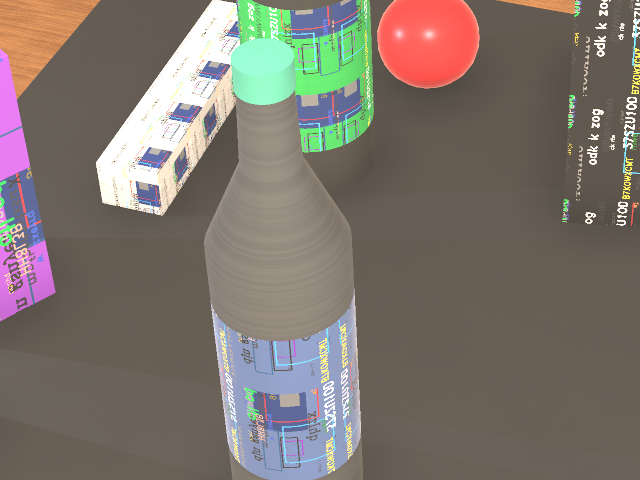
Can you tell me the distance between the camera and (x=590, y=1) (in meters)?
1.069

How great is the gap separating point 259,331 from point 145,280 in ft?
0.910

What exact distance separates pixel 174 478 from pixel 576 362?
25.8 centimetres

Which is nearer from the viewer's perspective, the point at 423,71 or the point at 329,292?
the point at 329,292

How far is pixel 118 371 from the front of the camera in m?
1.104

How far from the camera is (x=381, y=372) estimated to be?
1.092 metres

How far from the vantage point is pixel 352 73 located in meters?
1.166

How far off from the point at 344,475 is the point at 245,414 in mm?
77

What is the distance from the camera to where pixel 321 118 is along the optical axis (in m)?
1.176

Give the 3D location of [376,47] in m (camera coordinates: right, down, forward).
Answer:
(0.043, -0.147, 1.349)

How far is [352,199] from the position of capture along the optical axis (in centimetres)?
121.7

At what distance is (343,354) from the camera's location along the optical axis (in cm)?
93.4

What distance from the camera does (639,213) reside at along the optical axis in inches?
46.19

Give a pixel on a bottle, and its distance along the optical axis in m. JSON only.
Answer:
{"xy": [282, 292], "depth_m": 0.882}

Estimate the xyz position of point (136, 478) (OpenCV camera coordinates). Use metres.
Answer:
(-0.108, 0.140, 1.038)

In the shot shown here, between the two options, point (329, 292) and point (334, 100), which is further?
point (334, 100)

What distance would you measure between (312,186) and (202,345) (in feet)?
0.877

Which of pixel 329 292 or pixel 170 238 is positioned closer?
pixel 329 292
